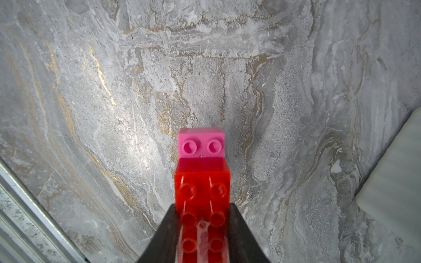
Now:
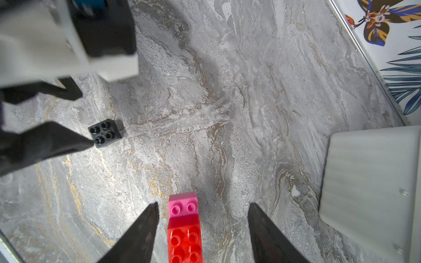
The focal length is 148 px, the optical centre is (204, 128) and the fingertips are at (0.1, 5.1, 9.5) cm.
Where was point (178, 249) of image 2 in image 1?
[192, 204]
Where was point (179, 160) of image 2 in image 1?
[201, 96]
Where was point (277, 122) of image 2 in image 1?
[349, 71]
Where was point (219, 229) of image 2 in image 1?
[234, 187]
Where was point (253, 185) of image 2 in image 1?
[287, 149]
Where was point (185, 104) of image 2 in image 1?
[224, 12]
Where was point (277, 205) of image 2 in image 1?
[309, 177]
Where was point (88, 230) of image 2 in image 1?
[83, 156]
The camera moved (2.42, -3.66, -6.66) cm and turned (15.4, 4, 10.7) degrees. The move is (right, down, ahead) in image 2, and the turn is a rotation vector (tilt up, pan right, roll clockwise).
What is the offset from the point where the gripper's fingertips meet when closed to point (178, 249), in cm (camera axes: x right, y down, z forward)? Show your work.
Match in image 1: (192, 204)
Lens distortion: small, but non-square pixels can throw off triangulation
Depth ≈ 14.4 cm
Right of the camera ≈ -2.5 cm
Down from the camera ≈ 11.0 cm
Offset = (right, down, depth) − fingertips = (-2.5, 11.0, 14.4) − (0.1, 5.1, 9.5) = (-2.6, 5.9, 4.9) cm
Would closing now pinch that exact spot? no
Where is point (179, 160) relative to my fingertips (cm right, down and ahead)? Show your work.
Match in image 1: (201, 96)
Lens distortion: small, but non-square pixels can throw off triangulation
Depth ≈ 25.6 cm
Right of the camera ≈ -4.3 cm
Down from the camera ≈ 5.2 cm
Offset = (right, down, depth) − fingertips = (-4.3, 5.2, 25.6) − (0.1, 5.1, 9.5) = (-4.4, 0.1, 16.1) cm
Would closing now pinch that exact spot? no
